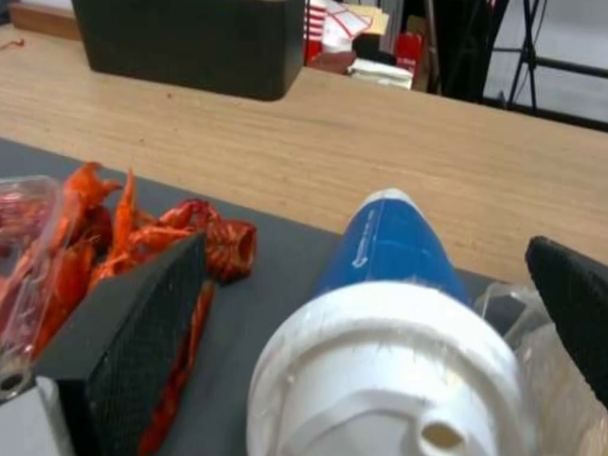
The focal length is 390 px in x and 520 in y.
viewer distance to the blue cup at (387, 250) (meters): 0.138
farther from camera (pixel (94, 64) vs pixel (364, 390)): pixel (94, 64)
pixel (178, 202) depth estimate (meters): 0.286
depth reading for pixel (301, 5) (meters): 0.424
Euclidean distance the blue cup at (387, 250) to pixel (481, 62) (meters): 1.954
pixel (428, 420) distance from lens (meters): 0.095
